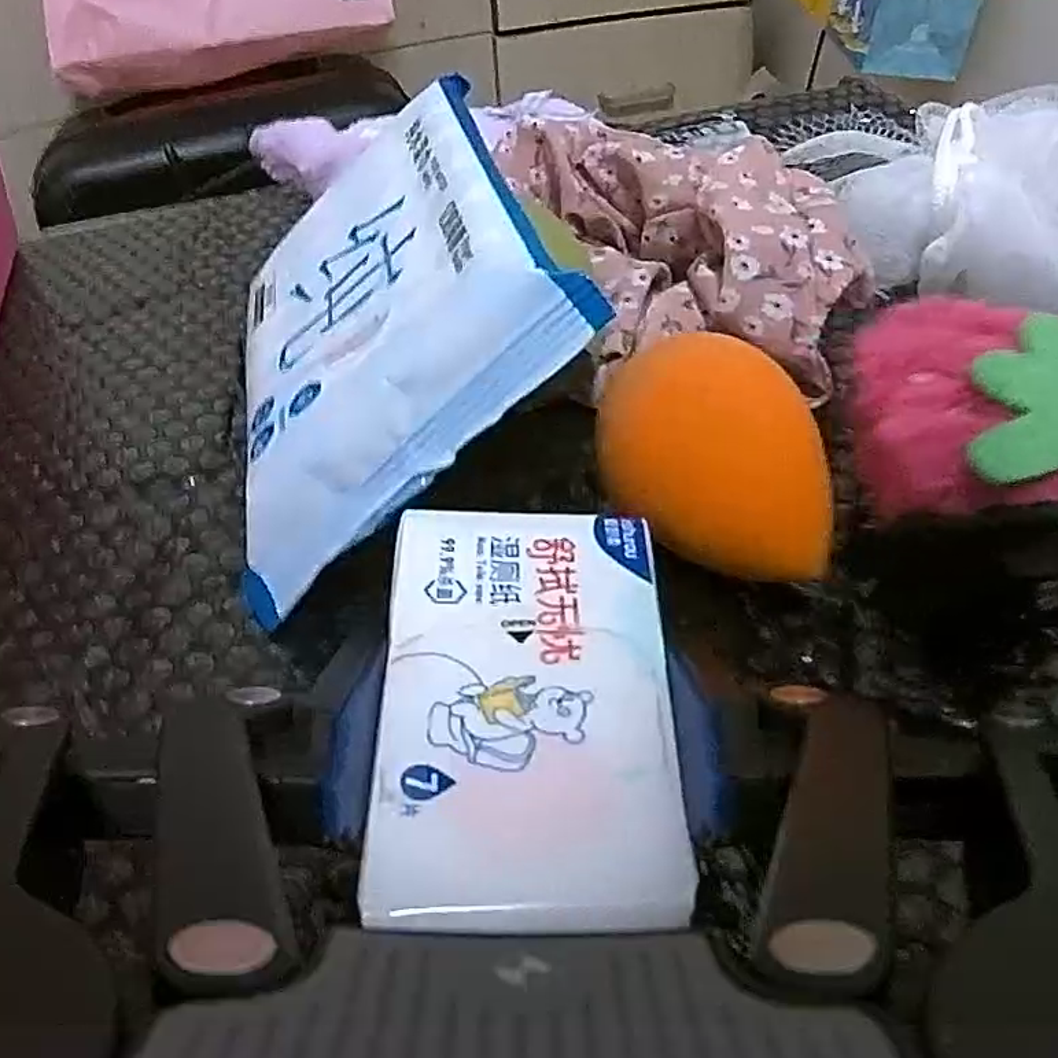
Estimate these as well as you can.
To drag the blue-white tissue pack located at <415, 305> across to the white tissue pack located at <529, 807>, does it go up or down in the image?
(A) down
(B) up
(A) down
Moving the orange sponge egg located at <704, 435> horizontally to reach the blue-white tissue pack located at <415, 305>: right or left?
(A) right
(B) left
(B) left
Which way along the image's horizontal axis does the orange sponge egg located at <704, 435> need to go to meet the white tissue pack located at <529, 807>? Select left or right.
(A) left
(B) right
(A) left
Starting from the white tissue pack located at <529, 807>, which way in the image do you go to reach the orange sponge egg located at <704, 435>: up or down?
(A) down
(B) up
(B) up
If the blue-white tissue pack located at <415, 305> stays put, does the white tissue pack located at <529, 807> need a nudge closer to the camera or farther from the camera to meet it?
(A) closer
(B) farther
(B) farther
